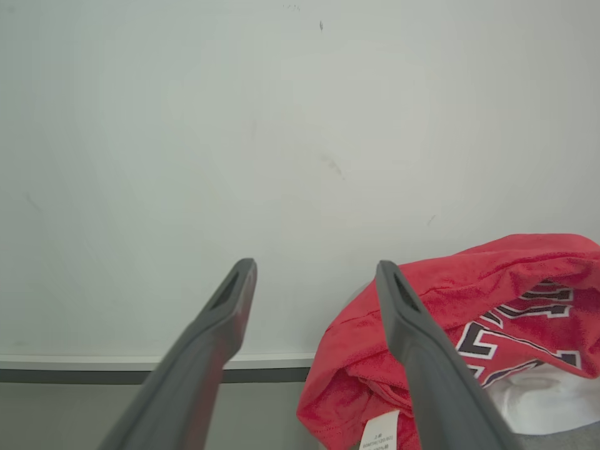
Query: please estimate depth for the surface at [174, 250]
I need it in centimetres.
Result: 48 cm, roughly.
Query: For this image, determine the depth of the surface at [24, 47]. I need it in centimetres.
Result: The depth is 38 cm.
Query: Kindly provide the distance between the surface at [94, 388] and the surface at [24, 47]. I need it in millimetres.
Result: It comes to 560 mm.
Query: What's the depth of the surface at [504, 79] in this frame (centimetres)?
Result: I'd estimate 39 cm.
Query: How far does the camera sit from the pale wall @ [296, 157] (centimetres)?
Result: About 43 cm.
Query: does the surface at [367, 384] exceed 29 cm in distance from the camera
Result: No.
